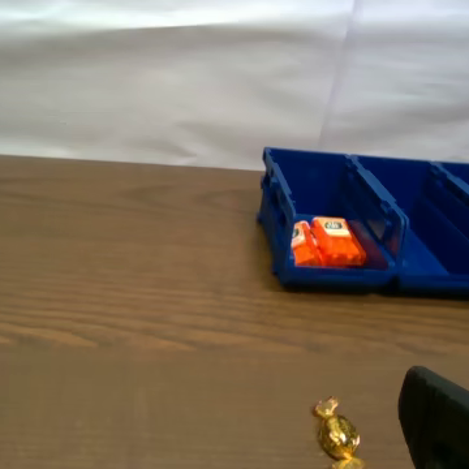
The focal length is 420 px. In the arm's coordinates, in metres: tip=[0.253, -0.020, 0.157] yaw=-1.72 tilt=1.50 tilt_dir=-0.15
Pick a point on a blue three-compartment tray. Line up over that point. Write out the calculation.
Blue three-compartment tray: at (467, 229)
Where the gripper would land: below the picture
Gap right in the picture ≈ 0.264 m
Gap up in the picture ≈ 0.309 m
Picture right, in the arm's axes = (cos(yaw), sin(yaw)) = (cos(-1.72), sin(-1.72)) = (-0.149, -0.989)
Picture up, in the arm's axes = (-sin(yaw), cos(yaw)) = (0.989, -0.149)
Move = gap right × picture right + gap up × picture up = 0.264 × (-0.149, -0.989) + 0.309 × (0.989, -0.149) = (0.266, -0.307) m
New position = tip + move = (0.253, -0.020) + (0.266, -0.307) = (0.519, -0.327) m
Length of the move = √(0.266² + (-0.307)²) = 0.406 m
Lined up before the move (within 0.02 m)? 0.406 ≥ 0.02, so no
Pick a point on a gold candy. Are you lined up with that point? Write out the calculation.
Gold candy: at (336, 430)
Where the gripper would land: below the picture
Gap right in the picture ≈ 0.099 m
Gap up in the picture ≈ 0.102 m
Picture right, in the arm's axes = (cos(yaw), sin(yaw)) = (cos(-1.72), sin(-1.72)) = (-0.149, -0.989)
Picture up, in the arm's axes = (-sin(yaw), cos(yaw)) = (0.989, -0.149)
Move = gap right × picture right + gap up × picture up = 0.099 × (-0.149, -0.989) + 0.102 × (0.989, -0.149) = (0.086, -0.113) m
New position = tip + move = (0.253, -0.020) + (0.086, -0.113) = (0.339, -0.133) m
Length of the move = √(0.086² + (-0.113)²) = 0.142 m
Lined up (within 0.02 m)? 0.142 ≥ 0.02, so no
